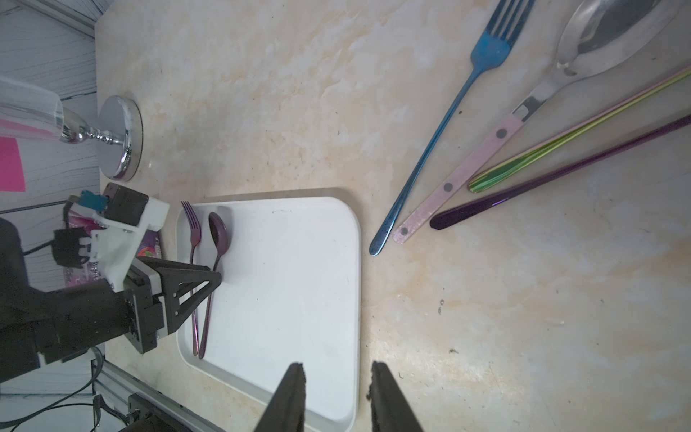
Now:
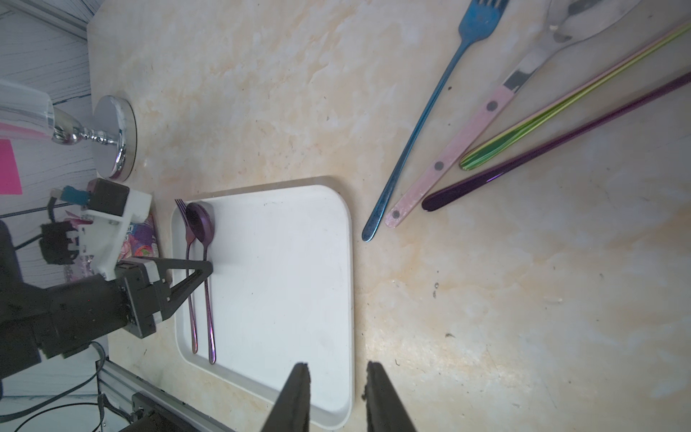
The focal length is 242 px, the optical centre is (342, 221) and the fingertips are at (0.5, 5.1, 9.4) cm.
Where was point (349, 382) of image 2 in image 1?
[353, 393]
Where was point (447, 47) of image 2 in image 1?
[459, 73]
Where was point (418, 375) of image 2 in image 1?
[421, 389]
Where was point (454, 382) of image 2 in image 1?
[457, 397]
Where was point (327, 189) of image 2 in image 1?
[337, 201]
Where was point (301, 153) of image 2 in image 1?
[310, 165]
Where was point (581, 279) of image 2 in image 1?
[583, 303]
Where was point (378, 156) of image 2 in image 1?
[388, 173]
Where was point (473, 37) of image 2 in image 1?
[484, 65]
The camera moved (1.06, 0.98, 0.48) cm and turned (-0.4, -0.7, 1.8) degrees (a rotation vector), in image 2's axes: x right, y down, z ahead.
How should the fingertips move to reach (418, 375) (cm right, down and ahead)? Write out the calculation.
Match in image 1: (421, 389)
Lens distortion: small
With the camera's turn undone = (421, 389) rotated by (0.4, 0.7, -1.8) degrees = (429, 385)
Disparity in x = 429 - 418 = 11 px
Pixels from centre = 429 - 342 = 87 px
Depth = (focal length · move right - pixels from centre · move ahead) / disparity = (242 · 1.06 - 87 · 0.48) / 11 = (256.52 - 41.76) / 11 = 214.76 / 11 = 19.5 cm
Right of the camera ≈ 6.1 cm
Down from the camera ≈ 11.5 cm
From the fingertips = (right, down, depth) - fingertips = (6.1, 11.5, 19.5) - (0.5, 5.1, 9.4) = (5.6, 6.4, 10.1) cm
Between the fingers? no
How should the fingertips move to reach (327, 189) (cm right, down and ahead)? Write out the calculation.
Match in image 1: (337, 201)
Lens distortion: small
With the camera's turn undone = (337, 201) rotated by (0.4, 0.7, -1.8) degrees = (339, 199)
Disparity in x = 339 - 327 = 12 px
Pixels from centre = 339 - 342 = -3 px
Depth = (focal length · move right - pixels from centre · move ahead) / disparity = (242 · 1.06 - (-3) · 0.48) / 12 = (256.52 - (-1.44)) / 12 = 257.96 / 12 = 21.5 cm
Right of the camera = (x - centre x) · depth / focal length = (327 - 342) · 21.5 / 242 = -1.3 cm
Down from the camera = (y - centre y) · depth / focal length = (189 - 221) · 21.5 / 242 = -2.8 cm
From the fingertips = (right, down, depth) - fingertips = (-1.3, -2.8, 21.5) - (0.5, 5.1, 9.4) = (-1.8, -7.9, 12.1) cm
Between the fingers? no
